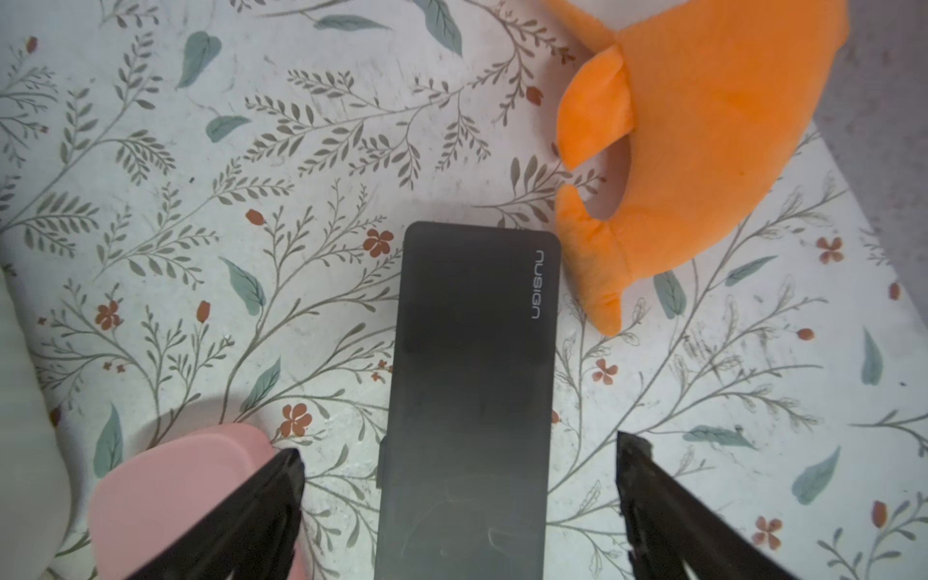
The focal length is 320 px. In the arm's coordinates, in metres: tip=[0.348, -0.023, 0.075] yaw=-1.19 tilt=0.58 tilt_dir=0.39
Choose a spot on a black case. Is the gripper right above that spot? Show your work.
Black case: at (462, 478)
Going straight down, the gripper lands at: (463, 424)
Gap right in the image ~ -0.001 m
Gap up in the image ~ -0.021 m
Image right, in the arm's axes = (cos(yaw), sin(yaw)) = (cos(-1.19), sin(-1.19)) = (0.372, -0.928)
Image up, in the arm's axes = (-sin(yaw), cos(yaw)) = (0.928, 0.372)
Move = gap right * image right + gap up * image up = -0.001 * (0.372, -0.928) + (-0.021) * (0.928, 0.372) = (-0.020, -0.007) m
Target = tip + move = (0.348, -0.023) + (-0.020, -0.007) = (0.328, -0.030) m
Distance to move = sqrt((-0.020)**2 + (-0.007)**2) = 0.021 m
Lined up (within 0.02 m)? 0.021 >= 0.02, so no
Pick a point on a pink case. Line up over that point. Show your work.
Pink case: at (150, 500)
Going straight down, the gripper lands at: (463, 424)
Gap right in the image ~ -0.147 m
Gap up in the image ~ -0.038 m
Image right, in the arm's axes = (cos(yaw), sin(yaw)) = (cos(-1.19), sin(-1.19)) = (0.372, -0.928)
Image up, in the arm's axes = (-sin(yaw), cos(yaw)) = (0.928, 0.372)
Move = gap right * image right + gap up * image up = -0.147 * (0.372, -0.928) + (-0.038) * (0.928, 0.372) = (-0.090, 0.122) m
Target = tip + move = (0.348, -0.023) + (-0.090, 0.122) = (0.258, 0.099) m
Distance to move = sqrt((-0.090)**2 + 0.122**2) = 0.152 m
Lined up before the move (within 0.02 m)? 0.152 >= 0.02, so no
